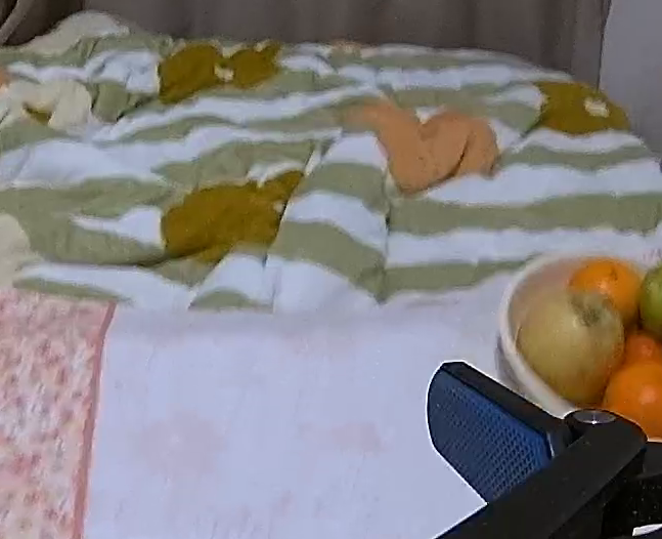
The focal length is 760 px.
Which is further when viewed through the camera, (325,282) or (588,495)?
(325,282)

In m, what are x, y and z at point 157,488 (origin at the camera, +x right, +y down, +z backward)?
(-0.093, 0.122, -0.406)

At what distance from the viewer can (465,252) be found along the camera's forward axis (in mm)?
959

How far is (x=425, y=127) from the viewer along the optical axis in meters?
1.143

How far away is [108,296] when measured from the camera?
81.8cm

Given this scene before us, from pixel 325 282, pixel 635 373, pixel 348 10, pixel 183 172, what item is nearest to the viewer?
pixel 635 373

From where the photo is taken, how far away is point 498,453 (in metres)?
0.123

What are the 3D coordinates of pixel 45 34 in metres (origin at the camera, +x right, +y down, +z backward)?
(-0.568, -0.474, -1.416)

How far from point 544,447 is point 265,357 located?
400mm

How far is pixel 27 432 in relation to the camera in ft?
1.390

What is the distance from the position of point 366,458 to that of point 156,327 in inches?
7.07

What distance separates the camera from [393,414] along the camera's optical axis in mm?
467

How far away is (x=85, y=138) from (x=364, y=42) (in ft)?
2.524

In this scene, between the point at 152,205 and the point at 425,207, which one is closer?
the point at 152,205

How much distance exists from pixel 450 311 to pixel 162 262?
0.428 meters

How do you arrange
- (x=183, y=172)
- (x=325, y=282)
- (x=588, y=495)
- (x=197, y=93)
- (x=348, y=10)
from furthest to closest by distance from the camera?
(x=348, y=10), (x=197, y=93), (x=183, y=172), (x=325, y=282), (x=588, y=495)

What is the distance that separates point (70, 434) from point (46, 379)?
0.050 m

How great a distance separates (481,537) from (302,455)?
1.209 ft

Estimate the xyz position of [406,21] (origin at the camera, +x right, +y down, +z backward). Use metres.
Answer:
(0.175, -0.528, -1.593)

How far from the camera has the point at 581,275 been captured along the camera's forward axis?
0.522 metres

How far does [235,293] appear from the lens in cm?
78.0

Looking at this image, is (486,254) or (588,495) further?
(486,254)

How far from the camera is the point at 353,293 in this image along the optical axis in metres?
0.830
